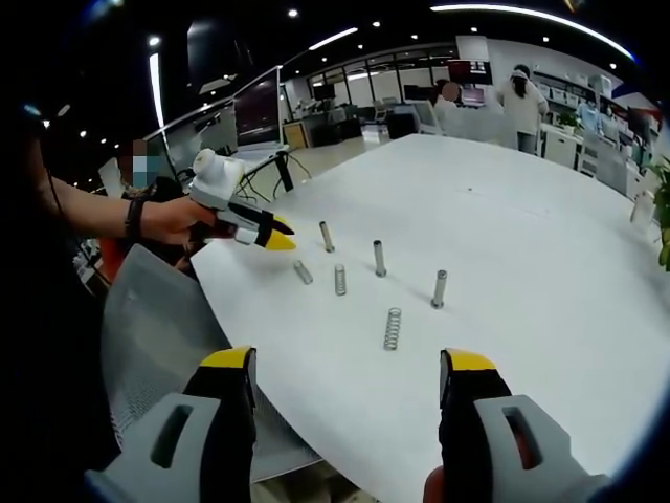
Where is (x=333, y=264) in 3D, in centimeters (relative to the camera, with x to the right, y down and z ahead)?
(-1.7, 1.4, 36.9)

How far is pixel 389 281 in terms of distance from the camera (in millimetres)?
314

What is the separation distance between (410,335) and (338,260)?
0.591 ft

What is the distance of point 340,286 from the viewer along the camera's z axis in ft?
1.059

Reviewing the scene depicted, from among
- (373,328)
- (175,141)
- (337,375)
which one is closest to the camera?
(337,375)

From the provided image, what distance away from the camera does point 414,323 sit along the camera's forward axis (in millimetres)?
254

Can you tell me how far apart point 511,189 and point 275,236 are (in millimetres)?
583

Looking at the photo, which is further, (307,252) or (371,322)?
(307,252)

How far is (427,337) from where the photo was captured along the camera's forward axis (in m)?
0.234

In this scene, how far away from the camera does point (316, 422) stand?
0.599 feet

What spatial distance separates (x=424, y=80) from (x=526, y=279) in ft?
21.683

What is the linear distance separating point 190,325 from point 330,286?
0.863ft

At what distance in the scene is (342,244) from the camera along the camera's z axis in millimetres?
404

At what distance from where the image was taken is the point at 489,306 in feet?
0.788

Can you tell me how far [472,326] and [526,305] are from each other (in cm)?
9.3

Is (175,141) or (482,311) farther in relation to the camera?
(175,141)

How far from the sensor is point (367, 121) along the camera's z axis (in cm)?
475.3

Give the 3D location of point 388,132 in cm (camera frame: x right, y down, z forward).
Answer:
(99.3, -269.7, 424.5)

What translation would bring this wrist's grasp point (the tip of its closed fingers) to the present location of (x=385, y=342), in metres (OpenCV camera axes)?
(0.045, 0.039, 0.117)

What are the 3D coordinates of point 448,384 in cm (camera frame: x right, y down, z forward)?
(4.3, 5.3, 7.3)

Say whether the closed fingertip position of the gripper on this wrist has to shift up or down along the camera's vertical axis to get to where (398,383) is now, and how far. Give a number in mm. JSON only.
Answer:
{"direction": "down", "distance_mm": 72}

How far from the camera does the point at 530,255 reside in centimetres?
28.0

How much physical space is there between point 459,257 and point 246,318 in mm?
347

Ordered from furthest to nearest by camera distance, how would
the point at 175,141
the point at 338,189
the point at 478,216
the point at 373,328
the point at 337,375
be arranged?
the point at 175,141 → the point at 338,189 → the point at 478,216 → the point at 373,328 → the point at 337,375

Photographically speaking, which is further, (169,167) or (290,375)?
(169,167)

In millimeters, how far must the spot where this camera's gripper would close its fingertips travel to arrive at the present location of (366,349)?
128

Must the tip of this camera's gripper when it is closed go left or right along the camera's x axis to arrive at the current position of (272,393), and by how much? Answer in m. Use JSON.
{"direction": "left", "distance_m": 0.087}
